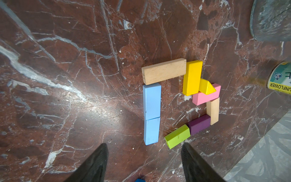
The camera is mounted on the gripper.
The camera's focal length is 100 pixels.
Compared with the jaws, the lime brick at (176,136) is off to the right.
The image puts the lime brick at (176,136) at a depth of 24.0 cm.
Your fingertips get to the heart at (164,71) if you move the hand 3.1 cm to the right, 4.0 cm up and 9.8 cm forward.
